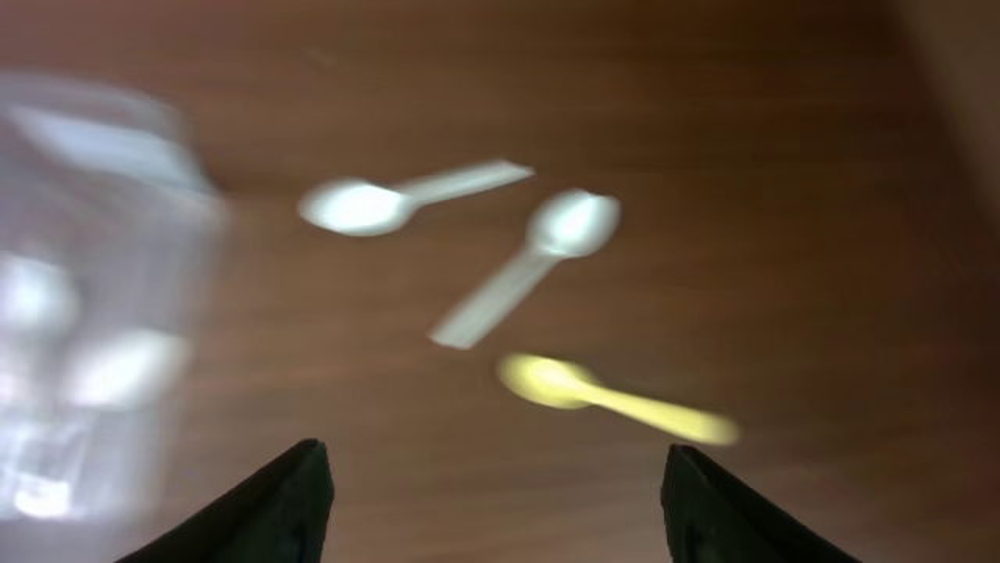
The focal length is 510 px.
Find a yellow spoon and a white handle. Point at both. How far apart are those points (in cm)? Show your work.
Yellow spoon: pixel (550, 382), depth ~ 36.8 cm
White handle: pixel (491, 304), depth ~ 38.3 cm
Gap across the image ~ 7.1 cm
Depth gap = 38.3 - 36.8 = 1.5 cm
Total distance = sqrt(gap across the image**2 + depth gap**2) = sqrt(7.1**2 + 1.5**2) = 7.3 cm
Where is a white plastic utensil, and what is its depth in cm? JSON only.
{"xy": [574, 221], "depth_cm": 41.5}
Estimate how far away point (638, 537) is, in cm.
34.6
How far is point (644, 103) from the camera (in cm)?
46.6
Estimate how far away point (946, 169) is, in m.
0.497
